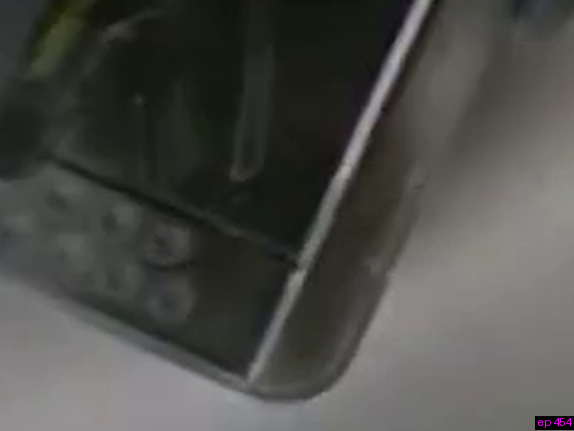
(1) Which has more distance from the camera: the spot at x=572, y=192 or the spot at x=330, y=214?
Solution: the spot at x=572, y=192
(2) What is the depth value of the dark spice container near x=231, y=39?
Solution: about 6.5 centimeters
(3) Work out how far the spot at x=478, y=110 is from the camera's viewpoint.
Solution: about 13.5 centimeters
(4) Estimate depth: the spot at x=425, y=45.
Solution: about 6.2 centimeters
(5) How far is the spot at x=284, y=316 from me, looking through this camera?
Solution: about 6.4 centimeters
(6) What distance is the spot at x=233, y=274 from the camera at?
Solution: about 6.5 centimeters
